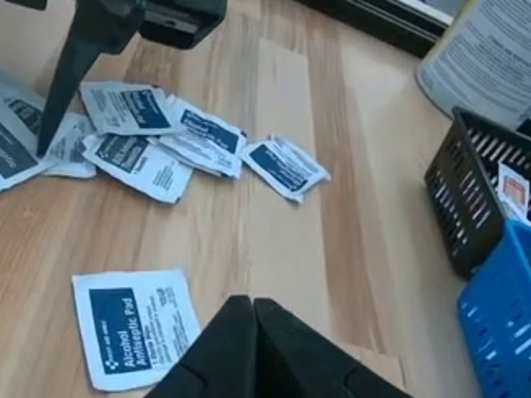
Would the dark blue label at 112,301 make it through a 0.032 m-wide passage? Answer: Yes.
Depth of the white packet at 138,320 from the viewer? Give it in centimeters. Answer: 21.5 cm from the camera.
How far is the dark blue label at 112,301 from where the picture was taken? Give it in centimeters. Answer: Roughly 21.6 cm from the viewpoint.
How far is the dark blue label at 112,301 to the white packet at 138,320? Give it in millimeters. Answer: Around 13 mm.
